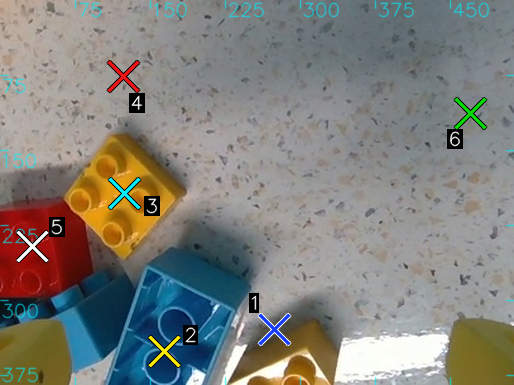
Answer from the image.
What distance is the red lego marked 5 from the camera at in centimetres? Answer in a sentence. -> In this image, the depth of the red lego marked 5 is roughly 16.9 centimetres.
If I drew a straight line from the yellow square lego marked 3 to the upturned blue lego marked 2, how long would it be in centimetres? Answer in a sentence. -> distance from the yellow square lego marked 3 to the upturned blue lego marked 2 is roughly 5.3 centimetres
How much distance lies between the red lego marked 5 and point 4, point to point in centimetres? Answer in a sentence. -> The 3D distance between the red lego marked 5 and point 4 comes to 6.7 centimetres.
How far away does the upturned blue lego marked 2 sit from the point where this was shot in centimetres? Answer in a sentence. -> The photo places the upturned blue lego marked 2 at a depth of 16.0 centimetres.
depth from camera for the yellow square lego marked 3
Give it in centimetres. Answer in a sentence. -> From where the picture was taken, the yellow square lego marked 3 is about 16.7 centimetres away.
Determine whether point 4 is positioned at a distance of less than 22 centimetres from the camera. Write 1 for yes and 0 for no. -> 1
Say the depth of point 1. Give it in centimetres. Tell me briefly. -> In camera coordinates, point 1 has a depth of 17.4 centimetres.
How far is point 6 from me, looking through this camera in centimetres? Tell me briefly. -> Measured from the camera, point 6 is 14.4 centimetres away.
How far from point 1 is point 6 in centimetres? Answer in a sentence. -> The segment joining point 6 and point 1 has a length of 9.5 centimetres.
